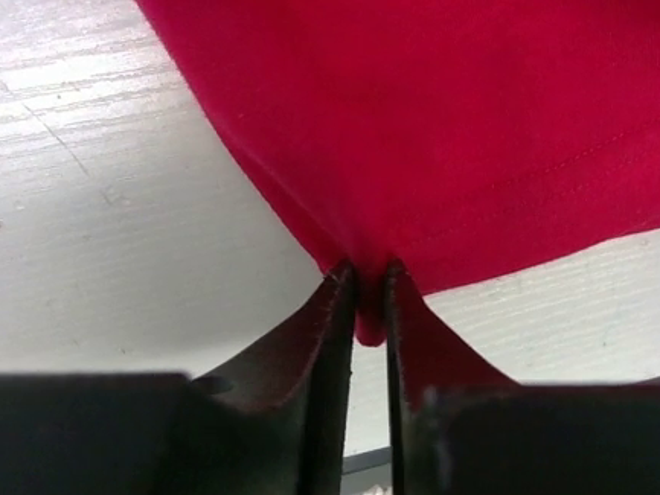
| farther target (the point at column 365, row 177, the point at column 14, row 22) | The point at column 365, row 177 |
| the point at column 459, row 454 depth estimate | 32 mm |
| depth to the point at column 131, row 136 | 132 mm |
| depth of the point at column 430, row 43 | 125 mm |
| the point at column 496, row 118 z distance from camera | 135 mm |
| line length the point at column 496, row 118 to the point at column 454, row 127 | 10 mm |
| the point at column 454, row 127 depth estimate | 135 mm |
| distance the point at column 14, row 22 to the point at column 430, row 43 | 83 mm |
